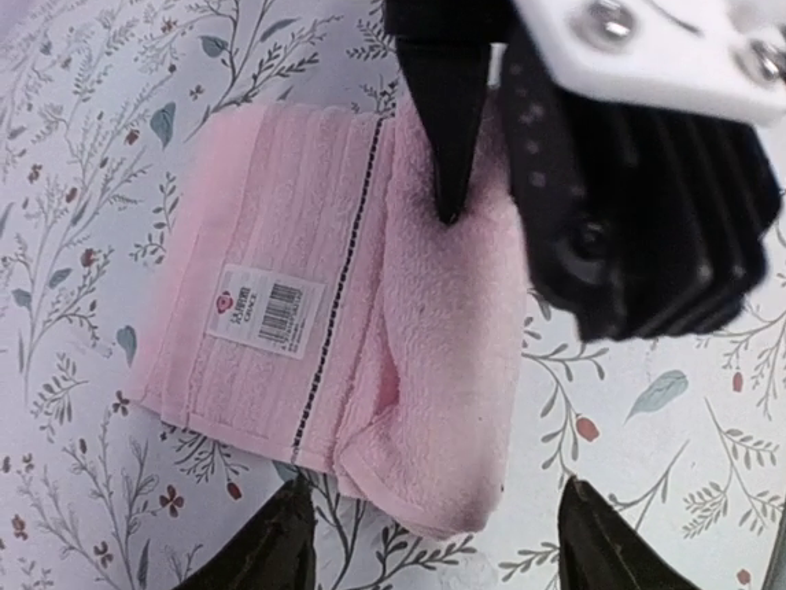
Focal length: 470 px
Check whether the white label at (x=264, y=310) measures more than 2 inches from side to side. Reply YES or NO. NO
Find the distance between the white label at (x=264, y=310) and the camera. Measure in inches. 7.7 inches
Report the depth value at the pink towel at (x=361, y=362). Measure in inches. 7.0 inches
